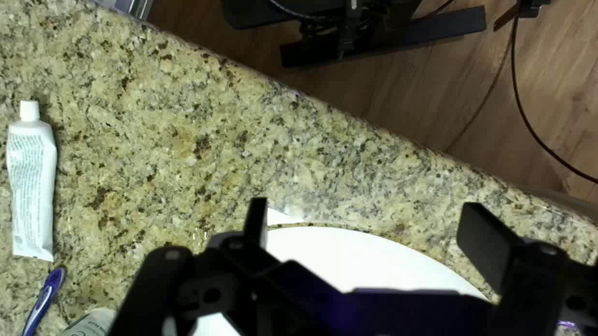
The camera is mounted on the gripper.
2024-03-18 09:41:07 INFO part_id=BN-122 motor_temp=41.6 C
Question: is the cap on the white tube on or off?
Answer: the cap is on the tube.

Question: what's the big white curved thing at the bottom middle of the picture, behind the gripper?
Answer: it looks like a white sink basin set into the counter.

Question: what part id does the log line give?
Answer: the part id in the log line is BN-122.

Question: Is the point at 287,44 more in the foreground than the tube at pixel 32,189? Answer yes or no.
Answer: No.

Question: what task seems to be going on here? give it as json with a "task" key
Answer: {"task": "handling or tidying toiletries on a bathroom counter"}

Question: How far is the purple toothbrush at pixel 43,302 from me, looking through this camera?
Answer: 388 mm.

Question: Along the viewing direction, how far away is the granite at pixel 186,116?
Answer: 363 mm.

